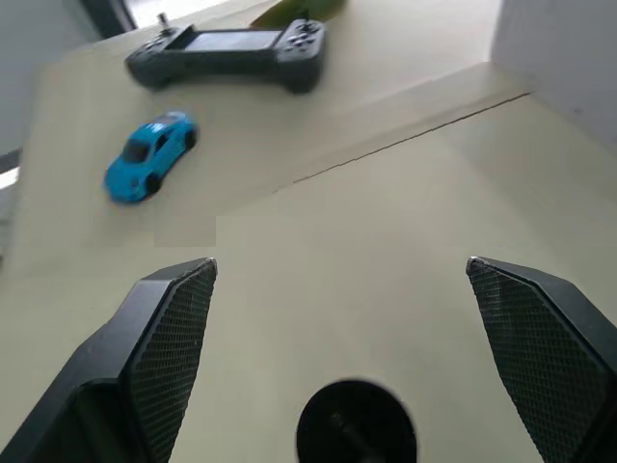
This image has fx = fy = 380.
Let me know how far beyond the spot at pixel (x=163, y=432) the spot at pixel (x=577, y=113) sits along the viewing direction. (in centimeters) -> approx. 21.1 cm
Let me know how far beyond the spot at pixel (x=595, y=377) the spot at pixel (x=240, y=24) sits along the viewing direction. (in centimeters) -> approx. 43.7 cm
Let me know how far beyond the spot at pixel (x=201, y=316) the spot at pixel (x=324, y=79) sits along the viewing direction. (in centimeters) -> approx. 29.7 cm
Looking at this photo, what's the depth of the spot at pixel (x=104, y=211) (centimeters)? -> approx. 32.3 cm
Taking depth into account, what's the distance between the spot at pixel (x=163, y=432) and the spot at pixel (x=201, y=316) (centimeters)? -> approx. 2.9 cm
